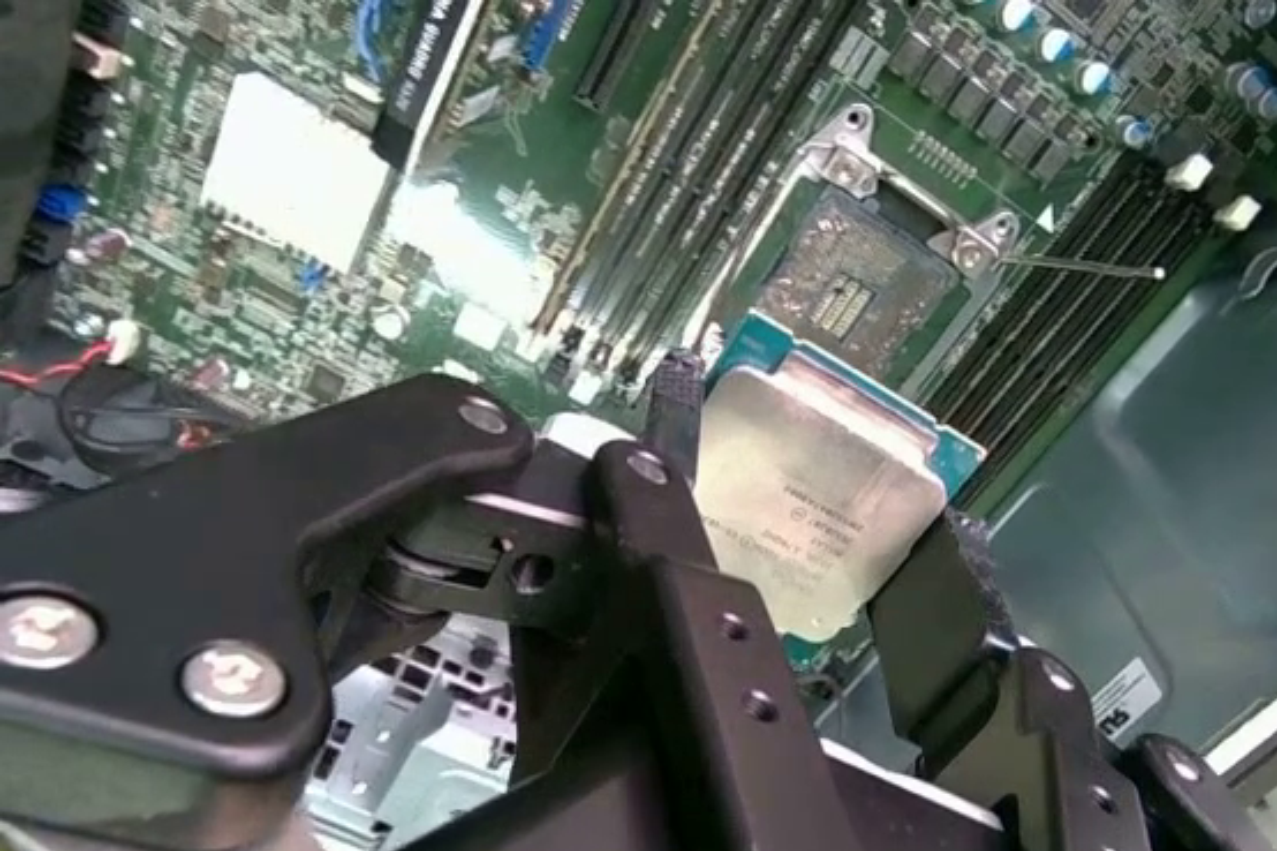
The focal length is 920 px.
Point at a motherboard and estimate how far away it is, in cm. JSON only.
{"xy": [524, 197], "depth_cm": 27.4}
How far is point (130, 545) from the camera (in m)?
0.066
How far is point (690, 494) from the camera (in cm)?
11.0
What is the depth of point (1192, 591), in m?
0.234
